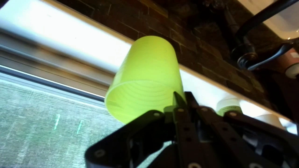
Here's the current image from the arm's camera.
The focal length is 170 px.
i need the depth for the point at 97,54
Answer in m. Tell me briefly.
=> Somewhere near 0.317m.
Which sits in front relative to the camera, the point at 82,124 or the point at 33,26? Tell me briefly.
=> The point at 33,26 is in front.
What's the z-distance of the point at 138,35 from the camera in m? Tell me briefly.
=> The point at 138,35 sits about 0.373m away.
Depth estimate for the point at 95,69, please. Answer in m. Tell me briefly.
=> That's 0.347m.
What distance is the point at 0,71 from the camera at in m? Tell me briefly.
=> Depth: 0.282m.
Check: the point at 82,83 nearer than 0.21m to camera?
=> no
